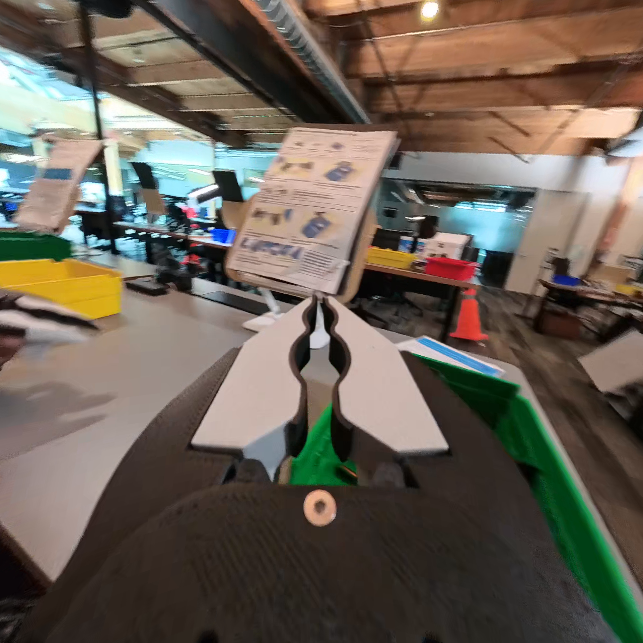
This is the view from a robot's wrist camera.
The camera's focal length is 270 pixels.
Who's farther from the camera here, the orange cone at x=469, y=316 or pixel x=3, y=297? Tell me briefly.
Probably the orange cone at x=469, y=316.

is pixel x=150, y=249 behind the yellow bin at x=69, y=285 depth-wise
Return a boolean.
true

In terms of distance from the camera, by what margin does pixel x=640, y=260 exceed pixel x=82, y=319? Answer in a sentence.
It's 328.0cm farther away.

